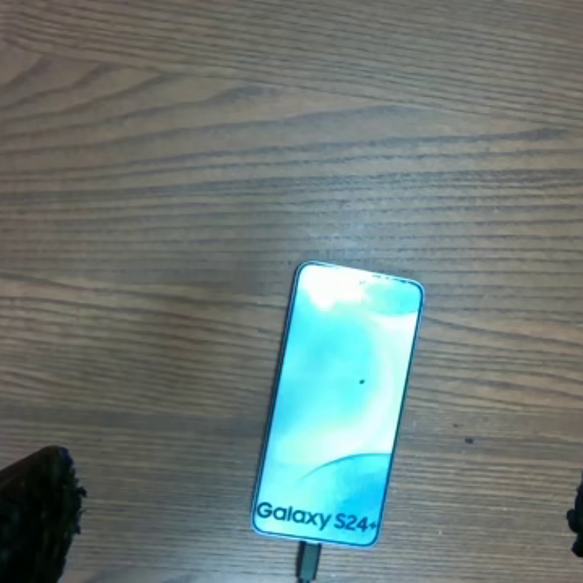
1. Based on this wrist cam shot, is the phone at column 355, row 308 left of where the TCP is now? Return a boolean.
False
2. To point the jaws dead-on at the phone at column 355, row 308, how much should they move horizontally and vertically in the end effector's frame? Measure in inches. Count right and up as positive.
(0.4, -2.7)
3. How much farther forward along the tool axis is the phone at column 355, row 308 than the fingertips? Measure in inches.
7.7
